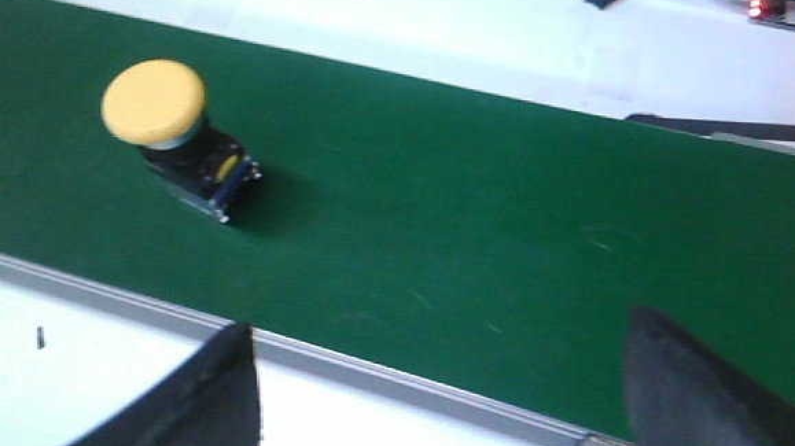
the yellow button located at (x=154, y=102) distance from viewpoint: 245 mm
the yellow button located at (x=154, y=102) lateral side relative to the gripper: left
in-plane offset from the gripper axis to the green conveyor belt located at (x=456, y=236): right 8 mm / down 58 mm
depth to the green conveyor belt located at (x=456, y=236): 305 mm
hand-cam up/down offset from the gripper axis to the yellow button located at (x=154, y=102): up 13 mm
